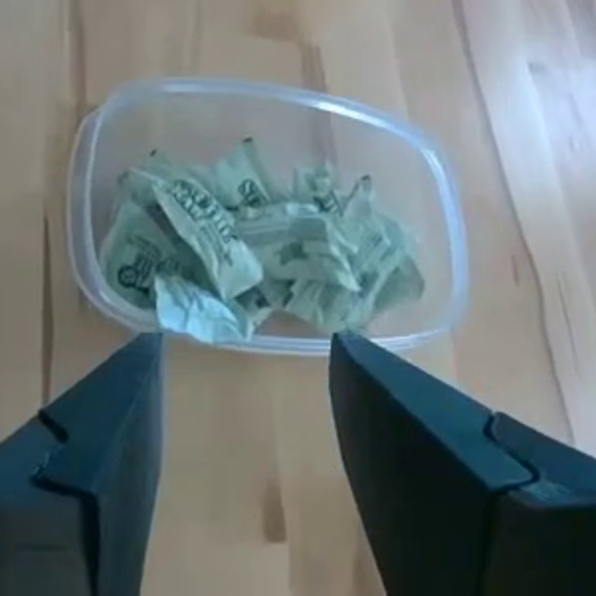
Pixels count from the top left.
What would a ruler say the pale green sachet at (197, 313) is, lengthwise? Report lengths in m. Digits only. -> 0.033
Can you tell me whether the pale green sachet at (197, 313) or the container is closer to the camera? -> pale green sachet
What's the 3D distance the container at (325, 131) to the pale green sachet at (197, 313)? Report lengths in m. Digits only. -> 0.141
